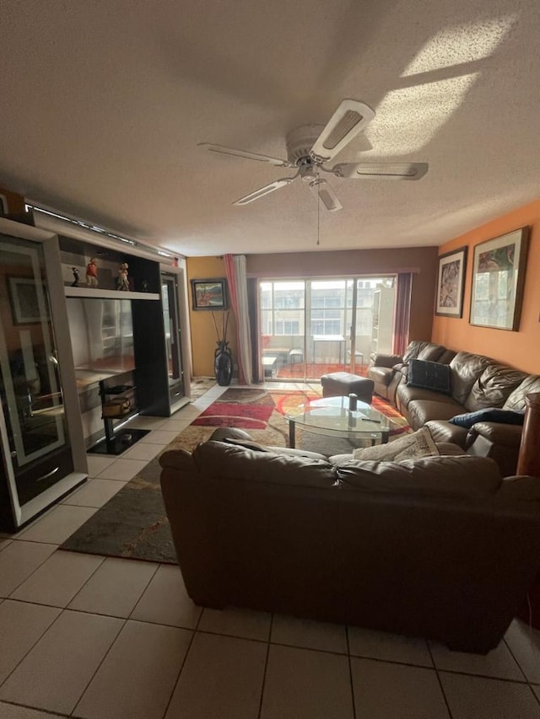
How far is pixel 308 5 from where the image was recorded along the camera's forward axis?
897 millimetres

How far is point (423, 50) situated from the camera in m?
1.07

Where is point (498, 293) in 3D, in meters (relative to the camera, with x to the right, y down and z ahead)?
(2.40, -0.69, 3.10)

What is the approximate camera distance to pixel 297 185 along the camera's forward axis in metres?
2.23

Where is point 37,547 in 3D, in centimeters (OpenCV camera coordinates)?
(-142, 115, 180)

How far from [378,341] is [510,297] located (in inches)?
98.1

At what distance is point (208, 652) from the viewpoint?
1.24 metres

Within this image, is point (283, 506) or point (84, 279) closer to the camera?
point (283, 506)

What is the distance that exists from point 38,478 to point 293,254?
453cm

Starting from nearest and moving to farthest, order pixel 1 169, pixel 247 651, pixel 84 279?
1. pixel 247 651
2. pixel 1 169
3. pixel 84 279

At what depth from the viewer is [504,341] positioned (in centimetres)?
304

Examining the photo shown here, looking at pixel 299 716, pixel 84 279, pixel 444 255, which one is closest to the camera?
pixel 299 716

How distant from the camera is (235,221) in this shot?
3143mm

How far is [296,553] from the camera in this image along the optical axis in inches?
46.9

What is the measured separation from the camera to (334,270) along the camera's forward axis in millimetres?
5043

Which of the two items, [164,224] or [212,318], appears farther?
[212,318]

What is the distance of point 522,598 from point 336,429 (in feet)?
5.29

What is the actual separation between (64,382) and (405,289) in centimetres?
485

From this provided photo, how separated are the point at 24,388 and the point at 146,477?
114cm

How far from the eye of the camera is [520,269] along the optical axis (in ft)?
9.07

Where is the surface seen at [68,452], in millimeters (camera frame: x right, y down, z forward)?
(-1630, 752, 2393)

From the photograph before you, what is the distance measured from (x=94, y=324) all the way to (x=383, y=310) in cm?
441
